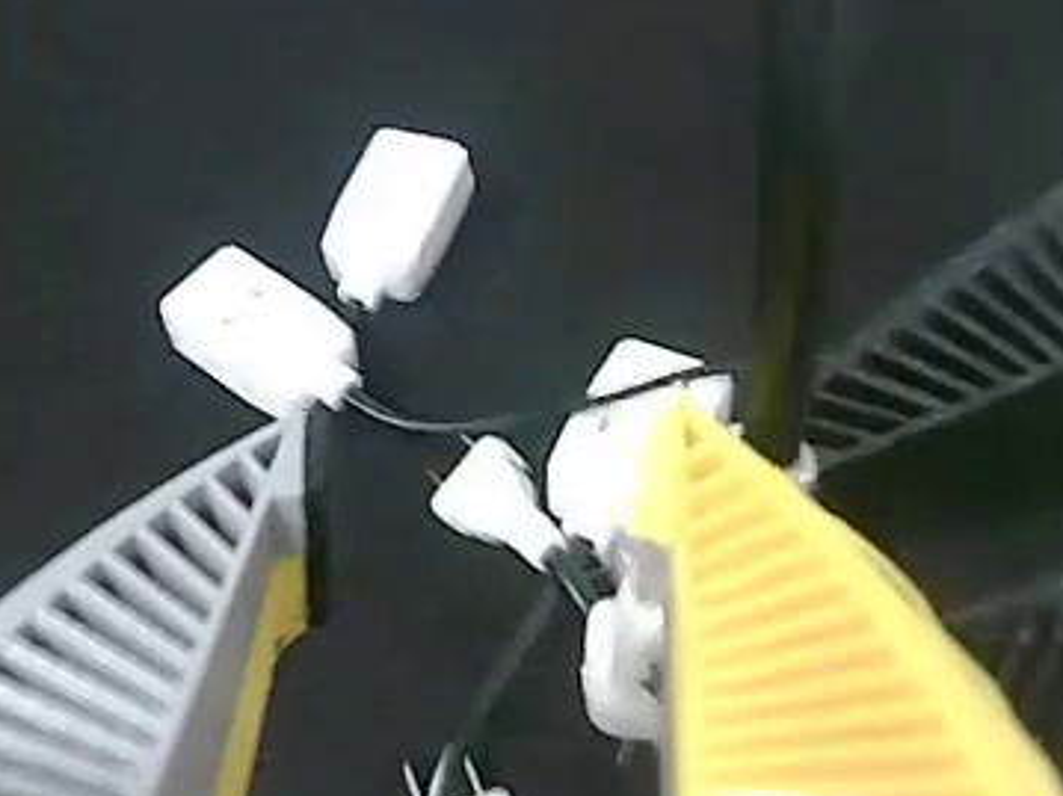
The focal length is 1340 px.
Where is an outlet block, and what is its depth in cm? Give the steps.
Position in the image: (250, 326)
Edge pixels: (226, 390), (301, 287)
Span in pixels = √((301 - 226)² + (390 - 287)²) = 127 px
Real span ≈ 3.4 cm
Distance from the camera = focal length · real span / span in pixels = 1340 · 3.4 / 127 = 35.9 cm
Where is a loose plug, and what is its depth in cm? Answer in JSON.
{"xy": [495, 501], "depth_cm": 32.0}
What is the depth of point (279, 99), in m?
0.432
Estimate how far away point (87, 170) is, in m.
0.424
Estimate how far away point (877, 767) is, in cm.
7.7
